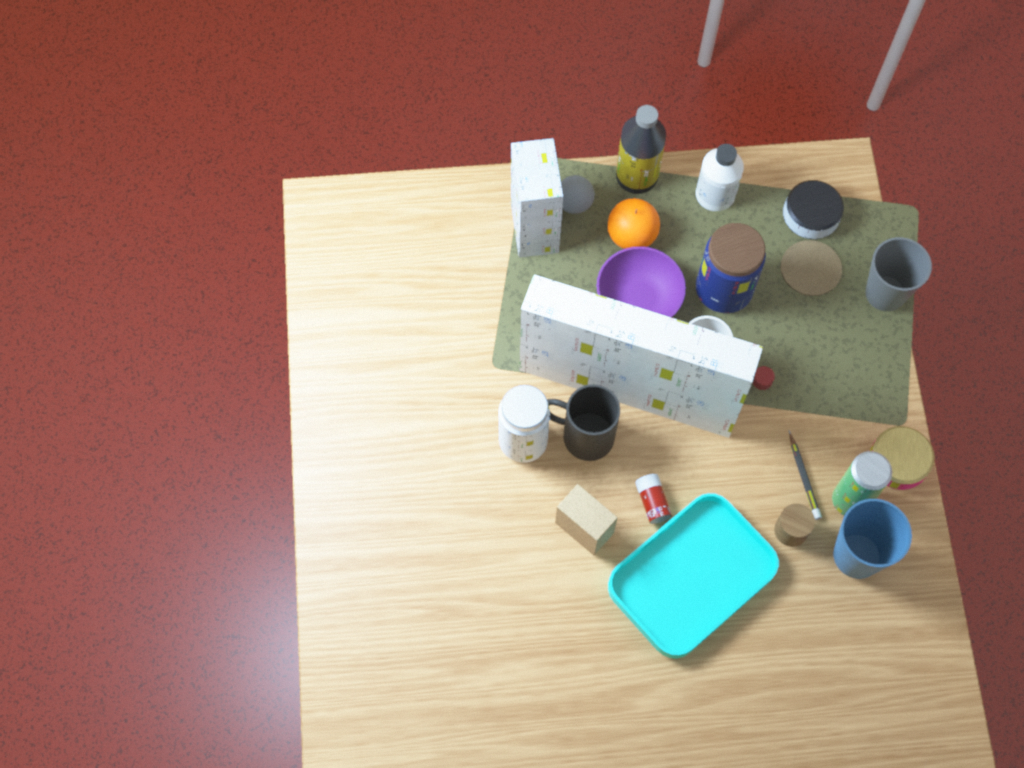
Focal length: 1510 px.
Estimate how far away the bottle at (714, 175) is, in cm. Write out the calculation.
Real size ≈ 5.6 cm
Edge pixels: (701, 172), (739, 182)
Apparent size = √((739 - 701)² + (182 - 172)²) = 39 px
Distance from the camera = focal length · real size / apparent size = 1510 · 5.6 / 39 = 216.8 cm
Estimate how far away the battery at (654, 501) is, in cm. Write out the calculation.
Real size ≈ 6.6 cm
Edge pixels: (645, 476), (661, 521)
Apparent size = √((661 - 645)² + (521 - 476)²) = 48 px
Distance from the camera = focal length · real size / apparent size = 1510 · 6.6 / 48 = 207.6 cm
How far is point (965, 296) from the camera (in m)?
3.108
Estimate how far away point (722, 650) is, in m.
2.009
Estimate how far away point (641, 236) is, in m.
2.175
